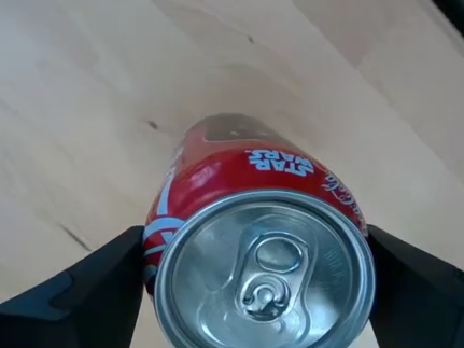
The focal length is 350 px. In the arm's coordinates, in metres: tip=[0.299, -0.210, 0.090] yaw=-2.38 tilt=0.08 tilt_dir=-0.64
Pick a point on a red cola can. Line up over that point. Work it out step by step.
Red cola can: at (261, 268)
Going straight down, the gripper lands at: (239, 241)
Offset right in the image ≈ 0.003 m
Offset up in the image ≈ 0.004 m
Image right, in the arm's axes = (cos(yaw), sin(yaw)) = (cos(-2.38), sin(-2.38)) = (-0.724, -0.690)
Image up, in the arm's axes = (-sin(yaw), cos(yaw)) = (0.690, -0.724)
Move = offset right × image right + offset up × image up = 0.003 × (-0.724, -0.690) + 0.004 × (0.690, -0.724) = (0.001, -0.005) m
Goal = tip + move = (0.299, -0.210) + (0.001, -0.005) = (0.300, -0.215) m
Length of the move = √(0.001² + (-0.005)²) = 0.005 m
Already lined up (within 0.02 m)? 0.005 < 0.02, so yes
